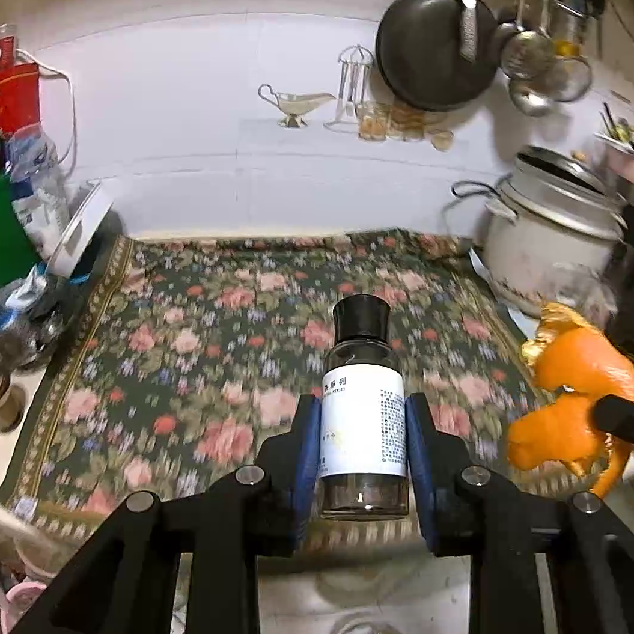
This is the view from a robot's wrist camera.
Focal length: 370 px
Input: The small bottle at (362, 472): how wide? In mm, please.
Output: 25 millimeters
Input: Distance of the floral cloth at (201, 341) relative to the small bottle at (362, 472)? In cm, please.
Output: 44.2 centimeters
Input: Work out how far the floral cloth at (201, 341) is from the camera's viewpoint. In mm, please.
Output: 479 millimeters
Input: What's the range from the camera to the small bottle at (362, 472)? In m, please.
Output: 0.097 meters
